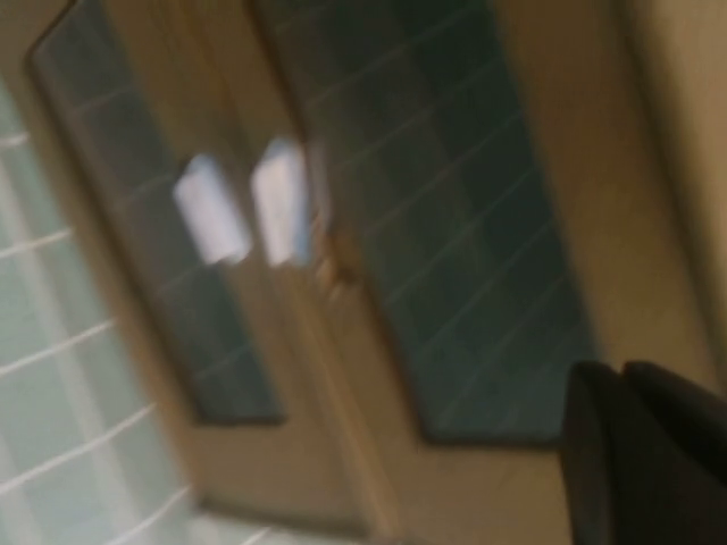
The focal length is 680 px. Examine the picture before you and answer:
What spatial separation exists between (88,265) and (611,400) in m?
0.284

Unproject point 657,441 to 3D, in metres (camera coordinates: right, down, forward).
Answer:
(0.037, 0.019, 0.084)

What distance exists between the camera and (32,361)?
30.8cm

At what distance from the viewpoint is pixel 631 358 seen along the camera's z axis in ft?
0.554

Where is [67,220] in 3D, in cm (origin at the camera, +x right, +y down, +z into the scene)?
(-13.4, -2.8, 32.5)

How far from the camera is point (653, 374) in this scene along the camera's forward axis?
0.360ft

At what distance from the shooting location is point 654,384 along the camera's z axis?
4.11 inches

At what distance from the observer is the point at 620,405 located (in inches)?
3.68

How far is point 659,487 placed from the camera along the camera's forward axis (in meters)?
0.070

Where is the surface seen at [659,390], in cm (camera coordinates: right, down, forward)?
(4.5, 1.6, 10.2)

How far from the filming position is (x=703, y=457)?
8.6 centimetres

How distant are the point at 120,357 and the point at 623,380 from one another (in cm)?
27.6

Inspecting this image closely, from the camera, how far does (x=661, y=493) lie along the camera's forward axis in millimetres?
68

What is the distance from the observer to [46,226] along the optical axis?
0.319 m
